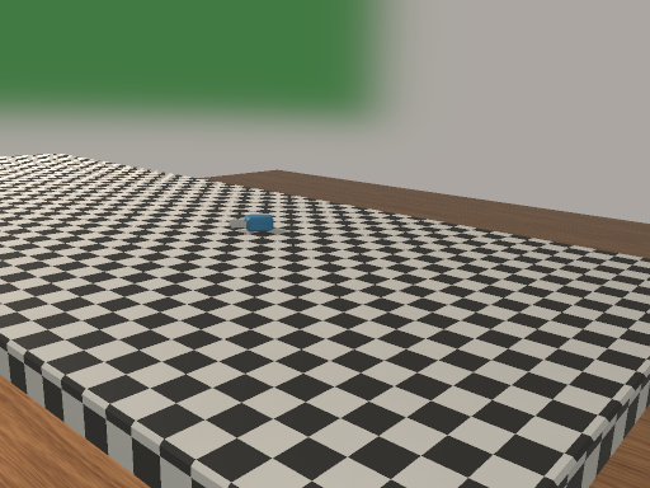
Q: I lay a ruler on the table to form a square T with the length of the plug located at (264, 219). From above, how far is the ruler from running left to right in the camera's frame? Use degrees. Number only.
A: 72
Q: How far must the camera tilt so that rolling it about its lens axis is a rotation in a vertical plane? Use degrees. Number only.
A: 14
